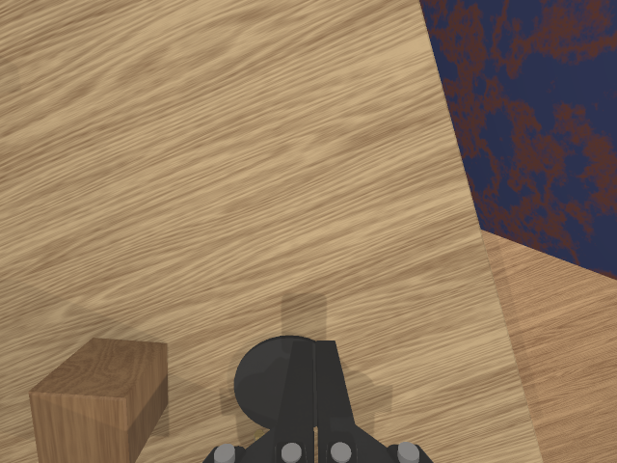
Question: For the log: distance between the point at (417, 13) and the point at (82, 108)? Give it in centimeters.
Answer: 22.8 cm

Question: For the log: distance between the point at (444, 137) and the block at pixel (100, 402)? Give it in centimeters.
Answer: 28.2 cm

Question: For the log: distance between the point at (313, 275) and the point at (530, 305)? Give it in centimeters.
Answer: 123.9 cm

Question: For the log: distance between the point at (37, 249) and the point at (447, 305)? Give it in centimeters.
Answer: 31.7 cm

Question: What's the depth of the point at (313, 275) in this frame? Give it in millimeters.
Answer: 224 mm

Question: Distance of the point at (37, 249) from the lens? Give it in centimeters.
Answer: 21.5 cm

